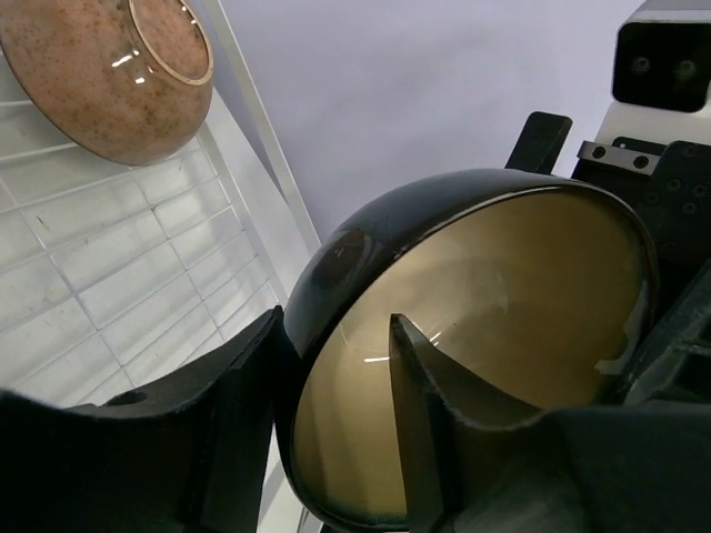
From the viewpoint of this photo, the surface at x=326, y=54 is 47.2 cm away.
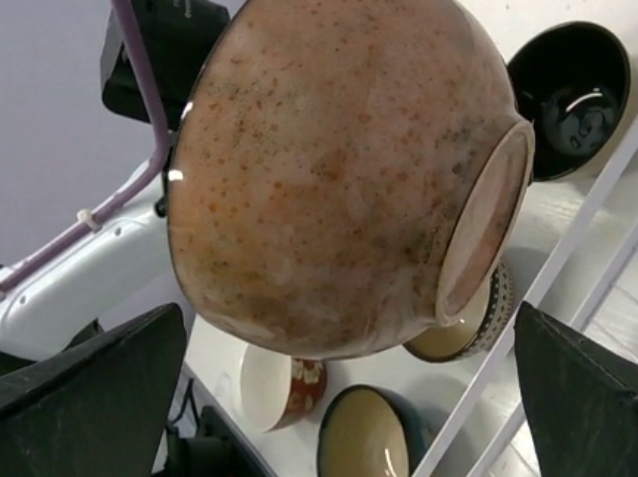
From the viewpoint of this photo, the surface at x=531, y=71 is 42.2 cm away.
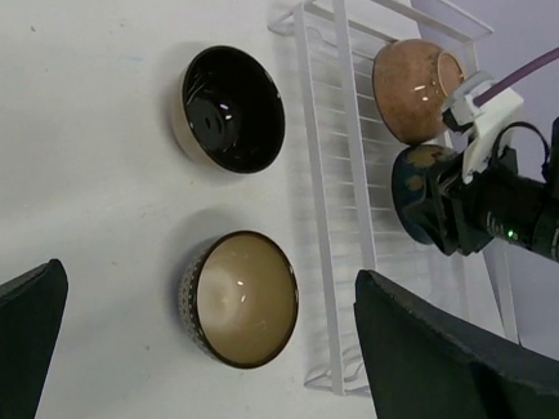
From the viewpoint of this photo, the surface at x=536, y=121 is 77.5 cm away.
